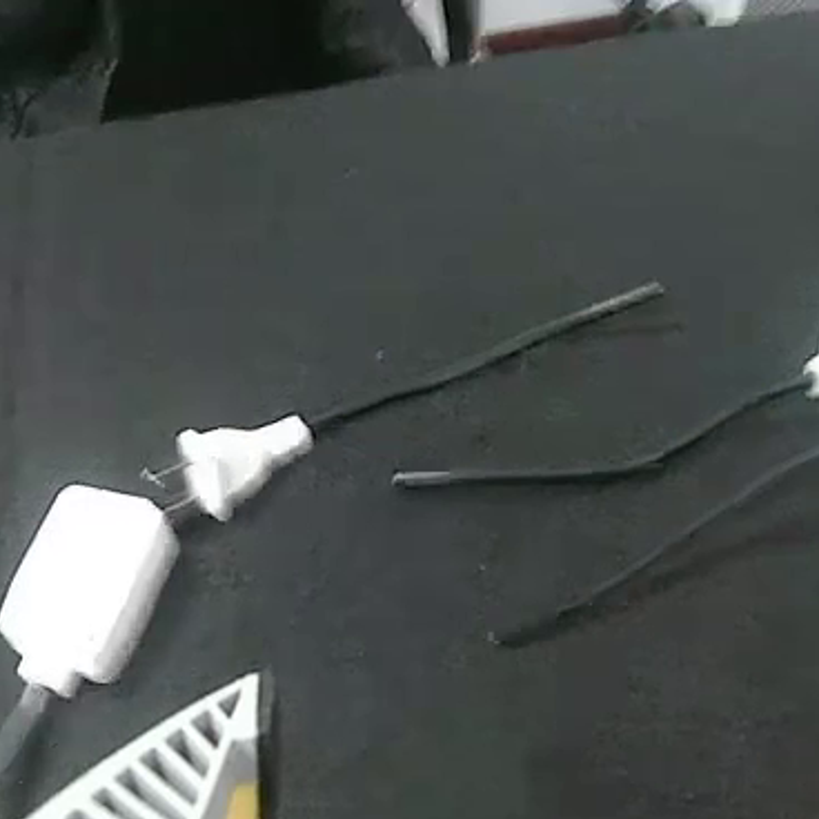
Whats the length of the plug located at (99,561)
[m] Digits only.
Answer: 0.061
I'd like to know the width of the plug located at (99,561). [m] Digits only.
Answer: 0.042
